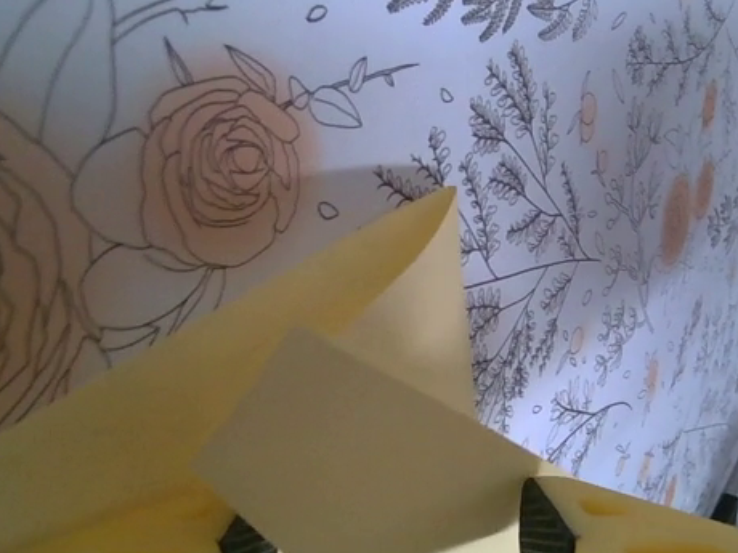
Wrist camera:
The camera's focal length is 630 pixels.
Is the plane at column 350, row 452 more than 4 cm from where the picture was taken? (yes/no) Yes.
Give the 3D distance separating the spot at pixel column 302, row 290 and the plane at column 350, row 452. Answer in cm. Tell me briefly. Close to 3.1 cm.
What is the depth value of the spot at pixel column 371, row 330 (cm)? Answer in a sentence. It's roughly 11.1 cm from the lens.
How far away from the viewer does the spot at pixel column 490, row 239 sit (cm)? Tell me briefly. Approximately 14.3 cm.
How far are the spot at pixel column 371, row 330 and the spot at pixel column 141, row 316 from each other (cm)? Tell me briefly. Estimated: 4.2 cm.
